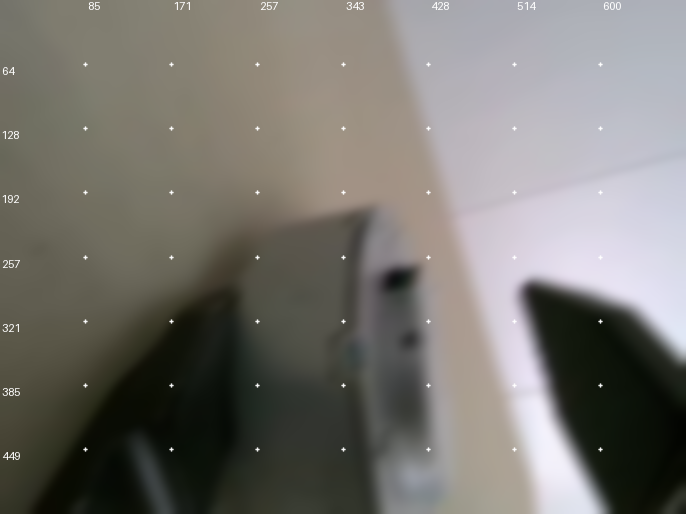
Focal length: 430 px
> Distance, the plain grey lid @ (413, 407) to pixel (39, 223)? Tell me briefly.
Approximately 8 cm.
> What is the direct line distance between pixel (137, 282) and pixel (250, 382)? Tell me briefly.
Roughly 3 cm in a straight line.
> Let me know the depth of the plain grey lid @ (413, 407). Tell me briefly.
I'd estimate 9 cm.
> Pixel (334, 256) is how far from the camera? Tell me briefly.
I'd say 9 cm.
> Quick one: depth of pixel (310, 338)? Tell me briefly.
8 cm, roughly.
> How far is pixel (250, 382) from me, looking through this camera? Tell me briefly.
8 cm, roughly.
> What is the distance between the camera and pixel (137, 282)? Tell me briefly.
I'd estimate 9 cm.
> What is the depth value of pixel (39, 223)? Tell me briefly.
Approximately 8 cm.
